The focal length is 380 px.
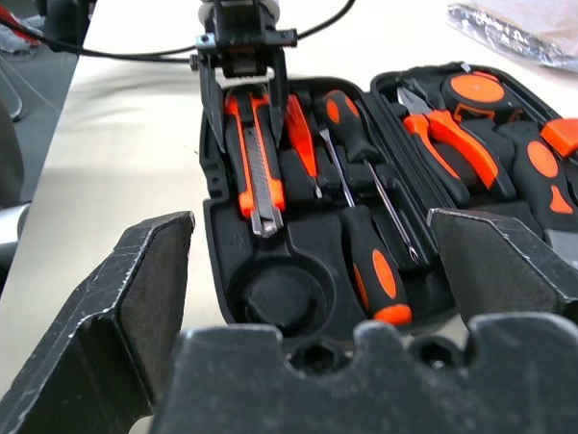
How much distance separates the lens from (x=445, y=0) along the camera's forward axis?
0.556 metres

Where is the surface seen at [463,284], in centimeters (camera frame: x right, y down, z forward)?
(4.1, 1.6, 8.7)

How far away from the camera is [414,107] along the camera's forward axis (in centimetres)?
31.8

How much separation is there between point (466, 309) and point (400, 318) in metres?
0.120

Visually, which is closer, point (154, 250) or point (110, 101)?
point (154, 250)

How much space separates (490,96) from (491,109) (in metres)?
0.020

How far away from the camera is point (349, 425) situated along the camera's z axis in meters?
0.039

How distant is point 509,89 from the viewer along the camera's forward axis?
0.332 metres

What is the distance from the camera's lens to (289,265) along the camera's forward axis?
9.02 inches

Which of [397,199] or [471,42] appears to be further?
[471,42]

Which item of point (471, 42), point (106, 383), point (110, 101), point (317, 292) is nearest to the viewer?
point (106, 383)

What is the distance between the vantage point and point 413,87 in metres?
0.342

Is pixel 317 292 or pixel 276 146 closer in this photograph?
pixel 317 292

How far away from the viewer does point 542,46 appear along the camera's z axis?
1.350 ft

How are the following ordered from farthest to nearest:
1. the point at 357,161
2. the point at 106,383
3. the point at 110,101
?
the point at 110,101 → the point at 357,161 → the point at 106,383

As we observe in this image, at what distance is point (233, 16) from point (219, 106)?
0.062 metres

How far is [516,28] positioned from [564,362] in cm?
51.1

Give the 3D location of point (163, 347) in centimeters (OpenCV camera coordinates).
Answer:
(-2.4, 2.5, 7.1)

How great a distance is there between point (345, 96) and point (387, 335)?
294 millimetres

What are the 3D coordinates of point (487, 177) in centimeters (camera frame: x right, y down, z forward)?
(13.6, -2.7, 25.7)

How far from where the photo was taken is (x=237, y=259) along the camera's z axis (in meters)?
0.225

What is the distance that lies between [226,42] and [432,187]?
172 millimetres

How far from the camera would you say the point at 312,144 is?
0.283 m
